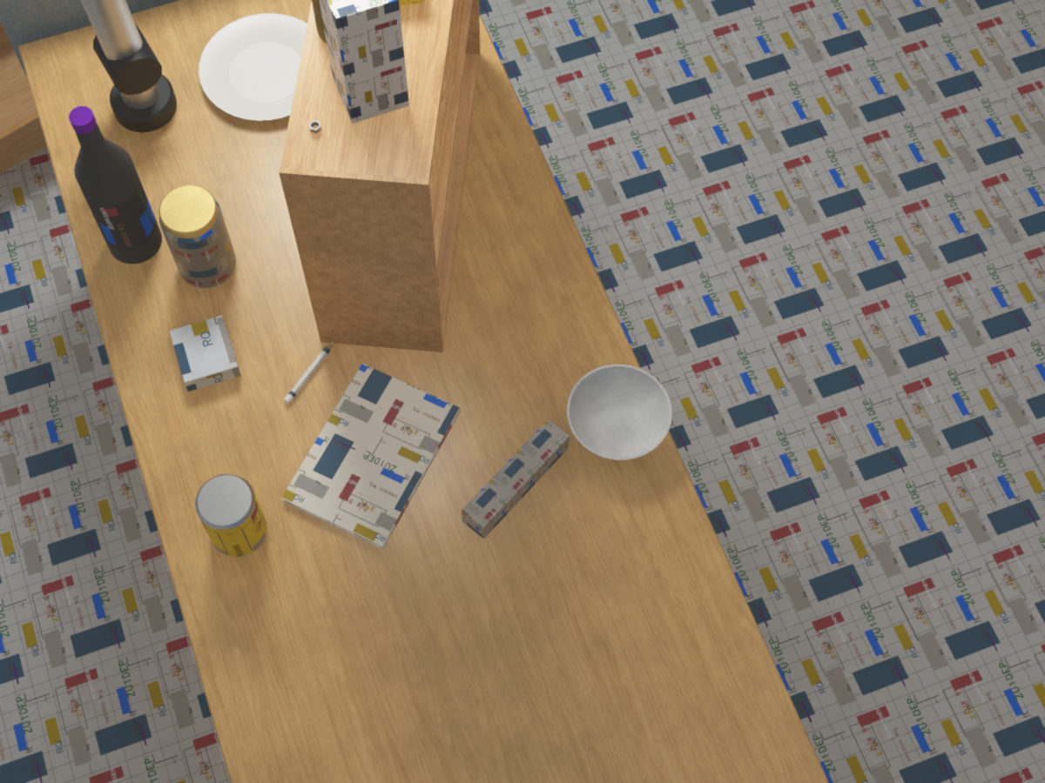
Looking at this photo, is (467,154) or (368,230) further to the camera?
(467,154)

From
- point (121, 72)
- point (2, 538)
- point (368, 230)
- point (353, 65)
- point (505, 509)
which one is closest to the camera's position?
point (353, 65)

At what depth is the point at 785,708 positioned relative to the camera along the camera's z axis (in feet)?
6.10

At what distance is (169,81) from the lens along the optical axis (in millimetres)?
2215

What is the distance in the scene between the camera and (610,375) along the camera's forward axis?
201.6 cm

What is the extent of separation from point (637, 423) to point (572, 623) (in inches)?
11.45

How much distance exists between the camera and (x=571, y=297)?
6.895 feet

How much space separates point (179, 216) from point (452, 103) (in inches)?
15.31

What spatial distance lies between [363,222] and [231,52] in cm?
63.9

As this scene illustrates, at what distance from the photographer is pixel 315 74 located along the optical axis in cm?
174.8

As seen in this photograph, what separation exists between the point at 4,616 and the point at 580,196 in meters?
1.34

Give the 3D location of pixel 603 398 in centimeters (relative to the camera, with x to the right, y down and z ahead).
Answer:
(11.0, 1.0, 202.8)

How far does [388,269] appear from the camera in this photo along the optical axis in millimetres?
1867

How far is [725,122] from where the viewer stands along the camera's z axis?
3.07 meters

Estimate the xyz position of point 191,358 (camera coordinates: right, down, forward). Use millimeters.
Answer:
(-446, -44, 2023)

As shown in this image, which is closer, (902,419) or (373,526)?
(373,526)

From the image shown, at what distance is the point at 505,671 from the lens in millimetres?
1875
